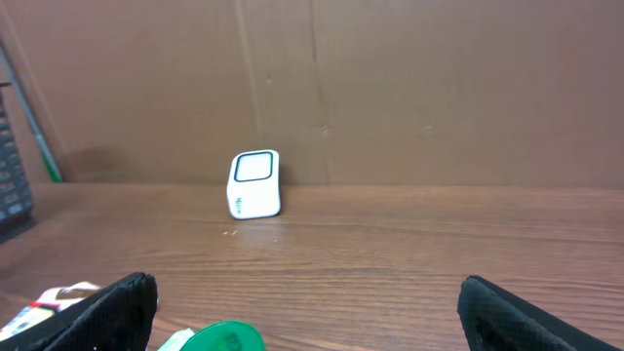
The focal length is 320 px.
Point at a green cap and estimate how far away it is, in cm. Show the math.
Location: (230, 335)
Edges: (193, 335), (260, 335)
Size in the image = 260 - 193 = 67 px
Actual size ≈ 5.0 cm
Depth = focal length · actual size / size in the image = 320 · 5.0 / 67 = 23.9 cm
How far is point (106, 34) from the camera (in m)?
0.704
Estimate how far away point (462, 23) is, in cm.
48.9
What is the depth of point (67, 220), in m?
0.648
